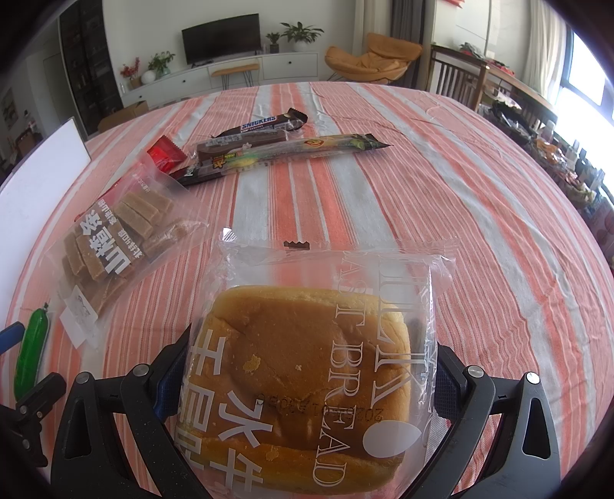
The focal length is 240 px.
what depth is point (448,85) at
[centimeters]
133.7 cm
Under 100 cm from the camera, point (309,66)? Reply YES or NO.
NO
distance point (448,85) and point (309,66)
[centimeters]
145.5 cm
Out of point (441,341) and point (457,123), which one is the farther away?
point (457,123)
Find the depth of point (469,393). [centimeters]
5.6 cm
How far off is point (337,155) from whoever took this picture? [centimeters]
21.3 cm
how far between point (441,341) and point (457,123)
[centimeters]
39.7 cm
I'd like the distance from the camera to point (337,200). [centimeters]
17.2 cm
